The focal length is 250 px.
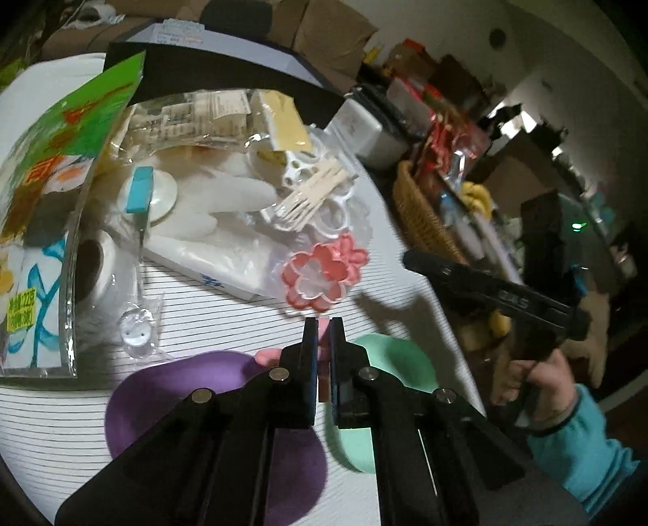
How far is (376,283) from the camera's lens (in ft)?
0.975

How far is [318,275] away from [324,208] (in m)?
0.065

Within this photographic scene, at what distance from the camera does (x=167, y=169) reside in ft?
0.555

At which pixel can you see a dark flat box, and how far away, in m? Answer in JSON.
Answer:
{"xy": [227, 77], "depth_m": 0.210}

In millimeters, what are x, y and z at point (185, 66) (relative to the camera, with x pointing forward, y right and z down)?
(175, -144, -208)

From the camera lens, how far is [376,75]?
1.306m

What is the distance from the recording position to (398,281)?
323 millimetres

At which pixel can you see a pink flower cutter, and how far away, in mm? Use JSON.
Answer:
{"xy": [324, 275], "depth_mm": 186}

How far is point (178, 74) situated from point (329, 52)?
1.504 meters

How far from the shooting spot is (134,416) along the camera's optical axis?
0.096 meters

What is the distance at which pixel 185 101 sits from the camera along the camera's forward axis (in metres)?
0.161

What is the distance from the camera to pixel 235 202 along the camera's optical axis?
0.526 ft

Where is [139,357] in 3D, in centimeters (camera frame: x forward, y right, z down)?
(12.5, -12.0, 6.3)

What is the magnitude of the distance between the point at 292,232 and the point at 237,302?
0.237 feet

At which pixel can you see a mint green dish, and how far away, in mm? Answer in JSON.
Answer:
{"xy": [389, 364], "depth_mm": 217}

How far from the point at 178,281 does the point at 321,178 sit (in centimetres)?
14.9

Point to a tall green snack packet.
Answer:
(60, 162)

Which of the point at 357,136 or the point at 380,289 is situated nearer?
the point at 380,289

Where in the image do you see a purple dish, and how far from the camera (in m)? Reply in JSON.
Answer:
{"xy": [162, 404], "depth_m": 0.108}

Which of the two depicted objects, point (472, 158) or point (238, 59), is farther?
point (472, 158)

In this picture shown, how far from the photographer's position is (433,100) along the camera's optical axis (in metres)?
0.501

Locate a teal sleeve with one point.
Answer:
(575, 437)
